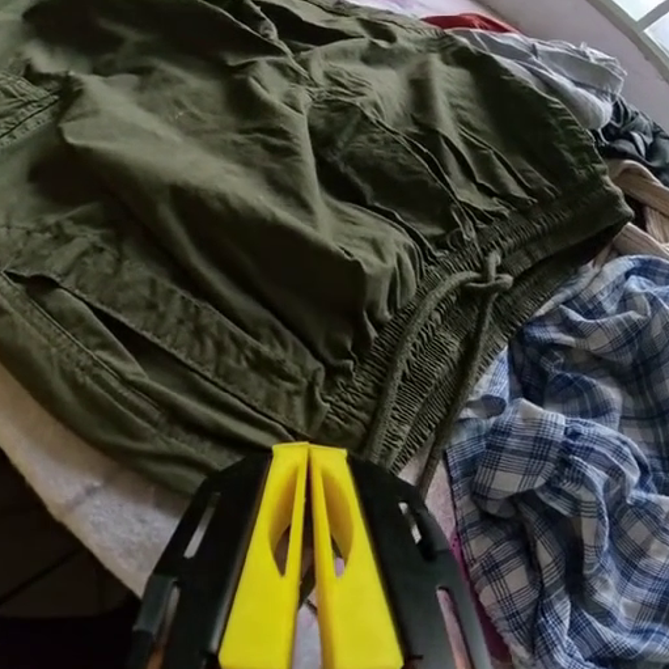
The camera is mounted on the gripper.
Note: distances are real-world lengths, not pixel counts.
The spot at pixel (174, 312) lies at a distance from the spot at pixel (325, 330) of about 2.9 in.
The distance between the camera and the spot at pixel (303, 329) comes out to 7.4 in.
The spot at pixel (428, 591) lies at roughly 2.4 in from the camera.
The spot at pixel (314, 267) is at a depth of 7.3 in.
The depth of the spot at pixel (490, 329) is 10.0 in.
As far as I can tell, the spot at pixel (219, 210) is 6.8 in from the camera.
